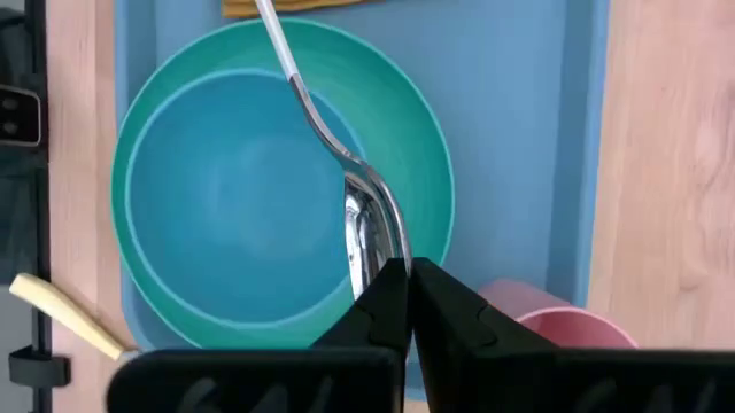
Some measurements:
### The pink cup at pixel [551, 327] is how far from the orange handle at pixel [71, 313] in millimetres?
The real-world distance between the orange handle at pixel [71, 313] and the pink cup at pixel [551, 327] is approximately 388 mm.

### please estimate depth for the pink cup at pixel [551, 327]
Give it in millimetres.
The pink cup at pixel [551, 327] lies at roughly 218 mm from the camera.

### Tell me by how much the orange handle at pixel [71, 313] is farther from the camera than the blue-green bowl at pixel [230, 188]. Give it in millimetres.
The camera's distance to the orange handle at pixel [71, 313] is greater than its distance to the blue-green bowl at pixel [230, 188] by 49 mm.

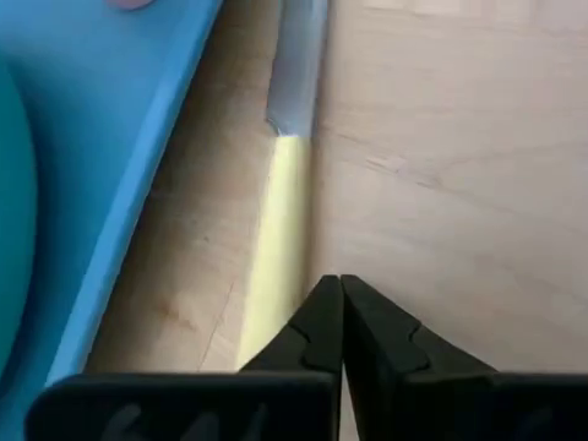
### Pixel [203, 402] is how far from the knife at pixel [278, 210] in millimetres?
The real-world distance between the knife at pixel [278, 210] and pixel [203, 402] is approximately 72 mm.

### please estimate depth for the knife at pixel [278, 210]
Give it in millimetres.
The knife at pixel [278, 210] lies at roughly 104 mm from the camera.

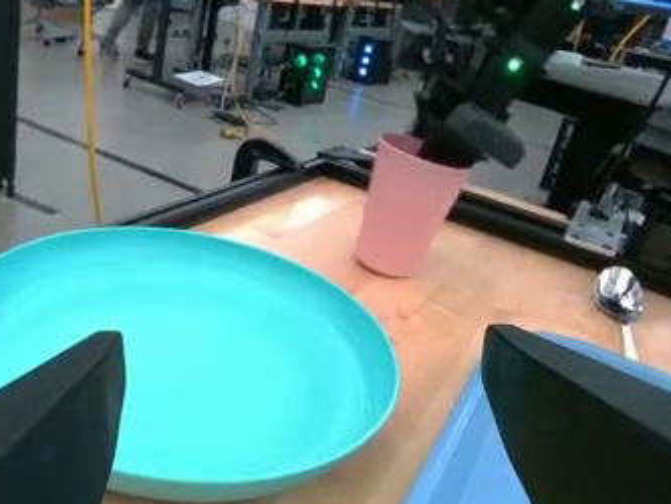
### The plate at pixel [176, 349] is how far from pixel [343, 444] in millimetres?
The real-world distance between pixel [343, 444] and the plate at pixel [176, 349] is approximately 124 mm.

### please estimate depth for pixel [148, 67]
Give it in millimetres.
Pixel [148, 67] lies at roughly 4844 mm from the camera.

